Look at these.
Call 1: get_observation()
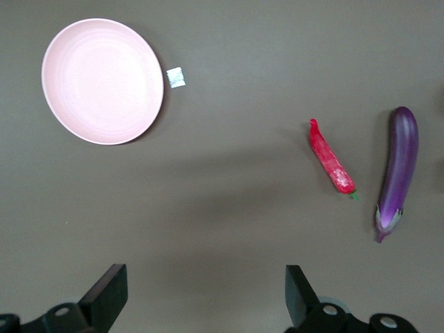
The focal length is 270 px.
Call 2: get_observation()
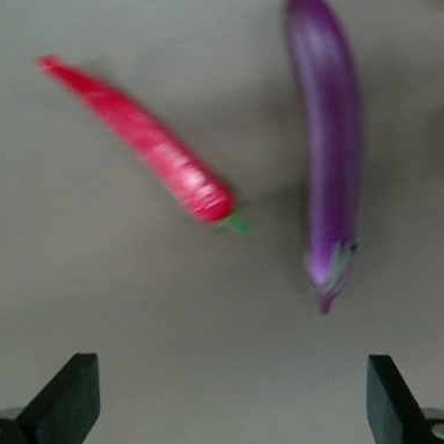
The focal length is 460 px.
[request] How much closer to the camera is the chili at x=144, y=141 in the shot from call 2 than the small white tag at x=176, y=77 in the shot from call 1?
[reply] 0.134 meters
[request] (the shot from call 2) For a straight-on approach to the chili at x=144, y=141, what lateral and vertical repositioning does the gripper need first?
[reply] 0.075 meters to the left, 0.085 meters up
